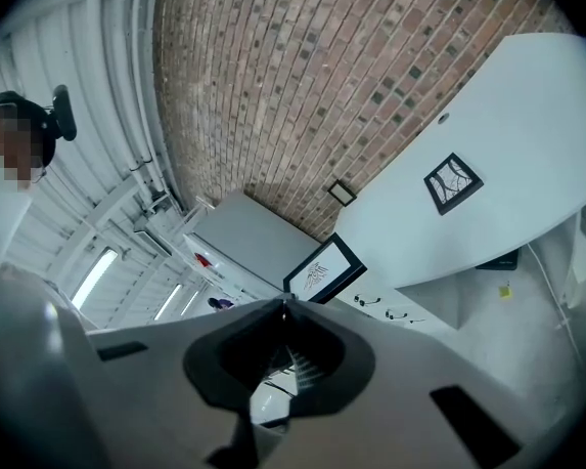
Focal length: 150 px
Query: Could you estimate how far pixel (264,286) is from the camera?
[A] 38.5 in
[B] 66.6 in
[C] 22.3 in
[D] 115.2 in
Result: A
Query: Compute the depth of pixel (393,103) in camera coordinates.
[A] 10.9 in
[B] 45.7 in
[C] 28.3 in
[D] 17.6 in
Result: D
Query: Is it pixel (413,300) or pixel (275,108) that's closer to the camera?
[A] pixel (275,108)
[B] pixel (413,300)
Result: B
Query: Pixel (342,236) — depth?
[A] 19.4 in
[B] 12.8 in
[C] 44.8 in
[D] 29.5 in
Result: D
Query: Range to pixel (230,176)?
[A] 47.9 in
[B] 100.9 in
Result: A
